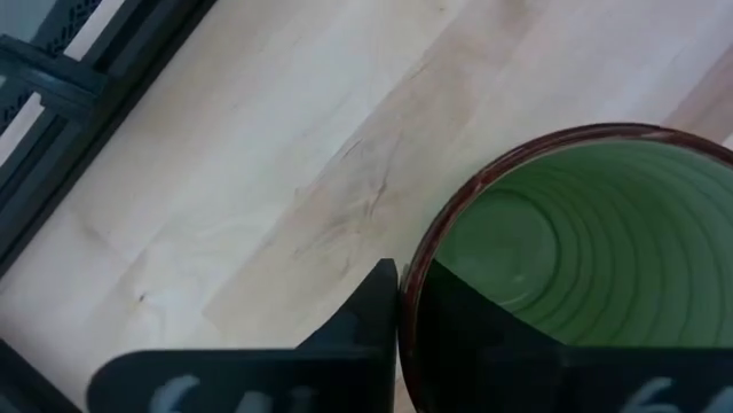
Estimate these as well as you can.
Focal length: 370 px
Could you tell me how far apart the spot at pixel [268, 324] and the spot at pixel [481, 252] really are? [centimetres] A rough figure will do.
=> The 3D distance between the spot at pixel [268, 324] and the spot at pixel [481, 252] comes to 11cm.
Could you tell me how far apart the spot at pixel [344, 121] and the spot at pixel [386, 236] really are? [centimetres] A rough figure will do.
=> The 3D distance between the spot at pixel [344, 121] and the spot at pixel [386, 236] comes to 6cm.
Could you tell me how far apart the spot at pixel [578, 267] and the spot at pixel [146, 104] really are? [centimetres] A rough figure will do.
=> The 3D distance between the spot at pixel [578, 267] and the spot at pixel [146, 104] comes to 22cm.
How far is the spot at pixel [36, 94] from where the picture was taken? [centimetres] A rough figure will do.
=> The scene depth at the spot at pixel [36, 94] is 17cm.
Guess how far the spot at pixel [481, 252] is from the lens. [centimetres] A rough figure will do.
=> The z-distance from the camera to the spot at pixel [481, 252] is 17cm.
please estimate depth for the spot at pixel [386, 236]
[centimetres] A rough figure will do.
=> The camera's distance to the spot at pixel [386, 236] comes out to 19cm.
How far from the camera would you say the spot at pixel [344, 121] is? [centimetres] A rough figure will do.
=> The spot at pixel [344, 121] sits 18cm from the camera.
